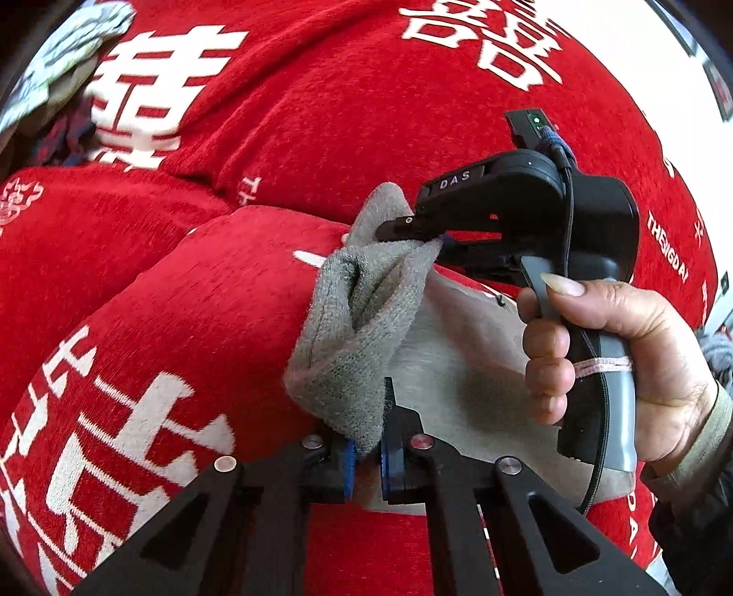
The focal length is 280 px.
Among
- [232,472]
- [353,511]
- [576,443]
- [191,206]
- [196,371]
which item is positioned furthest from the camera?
[191,206]

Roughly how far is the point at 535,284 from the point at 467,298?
18.6 centimetres

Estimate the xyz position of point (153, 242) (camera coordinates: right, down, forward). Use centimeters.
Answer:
(-23.2, -7.6, 23.3)

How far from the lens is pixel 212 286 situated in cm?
20.1

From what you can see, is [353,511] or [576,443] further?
[353,511]

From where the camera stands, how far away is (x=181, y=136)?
0.947 ft

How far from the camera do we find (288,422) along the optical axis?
141 mm

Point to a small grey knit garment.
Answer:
(361,321)

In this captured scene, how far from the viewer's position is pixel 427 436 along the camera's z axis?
8.3cm

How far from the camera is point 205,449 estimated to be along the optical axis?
0.363ft

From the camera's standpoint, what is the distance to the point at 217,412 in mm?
128

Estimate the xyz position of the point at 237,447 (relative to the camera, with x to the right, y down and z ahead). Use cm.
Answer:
(-6.6, 6.7, 11.9)

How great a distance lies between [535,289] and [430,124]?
0.902 ft

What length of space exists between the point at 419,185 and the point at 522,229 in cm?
21.9

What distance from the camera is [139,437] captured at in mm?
98

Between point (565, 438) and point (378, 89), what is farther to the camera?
point (378, 89)

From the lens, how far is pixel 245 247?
0.861 feet

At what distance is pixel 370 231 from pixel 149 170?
14.46 inches
